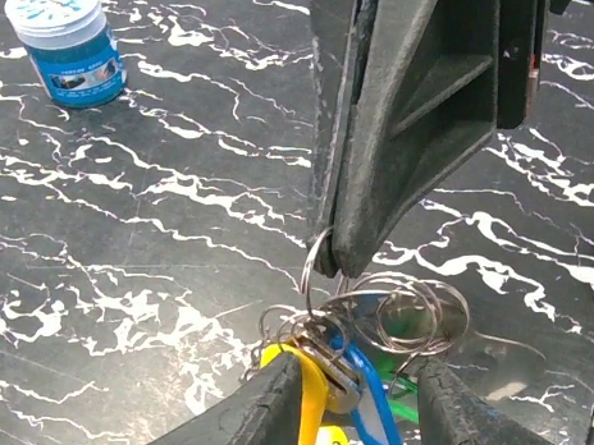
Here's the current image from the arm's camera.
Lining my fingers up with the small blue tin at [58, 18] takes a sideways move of 218 millimeters left.
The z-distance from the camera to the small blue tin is 390 millimeters.
